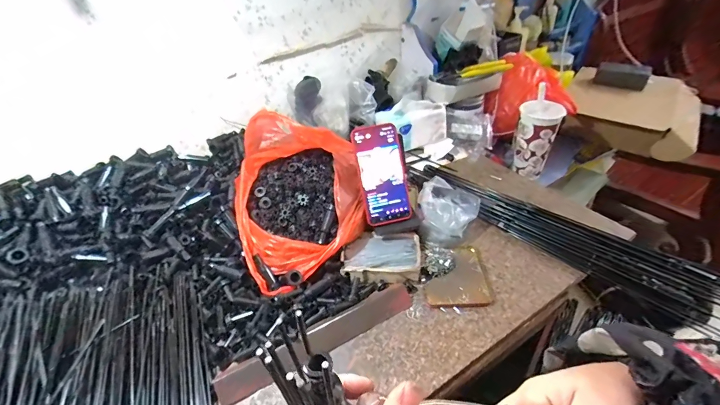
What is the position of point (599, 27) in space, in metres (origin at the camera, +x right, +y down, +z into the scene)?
(0.849, -0.621, 1.244)

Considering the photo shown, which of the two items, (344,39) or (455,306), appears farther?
(344,39)

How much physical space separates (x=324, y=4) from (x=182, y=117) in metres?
0.398

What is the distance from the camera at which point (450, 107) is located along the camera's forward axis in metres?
0.892

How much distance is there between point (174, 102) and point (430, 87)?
22.79 inches

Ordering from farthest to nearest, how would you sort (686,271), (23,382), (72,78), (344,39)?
1. (344,39)
2. (72,78)
3. (686,271)
4. (23,382)

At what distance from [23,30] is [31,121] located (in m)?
0.155

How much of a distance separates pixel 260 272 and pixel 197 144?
0.398 m

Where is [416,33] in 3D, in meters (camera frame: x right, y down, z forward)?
(0.143, -0.431, 0.895)

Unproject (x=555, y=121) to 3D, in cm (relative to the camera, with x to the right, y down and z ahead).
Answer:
(41.6, -17.2, 74.8)

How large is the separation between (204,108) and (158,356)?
52.0cm

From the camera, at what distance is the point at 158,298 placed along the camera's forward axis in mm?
525

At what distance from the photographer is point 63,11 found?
0.564 meters

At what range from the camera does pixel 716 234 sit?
1244 millimetres

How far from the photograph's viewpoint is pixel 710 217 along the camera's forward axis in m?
1.222

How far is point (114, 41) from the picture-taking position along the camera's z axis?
0.624 metres

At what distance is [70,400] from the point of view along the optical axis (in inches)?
15.27

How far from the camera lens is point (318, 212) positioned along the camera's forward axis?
60.7cm

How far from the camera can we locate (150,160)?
71.4 centimetres

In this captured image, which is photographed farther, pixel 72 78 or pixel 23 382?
pixel 72 78

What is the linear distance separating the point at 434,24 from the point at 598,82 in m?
0.549

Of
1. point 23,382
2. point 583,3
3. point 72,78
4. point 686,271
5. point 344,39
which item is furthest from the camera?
point 583,3
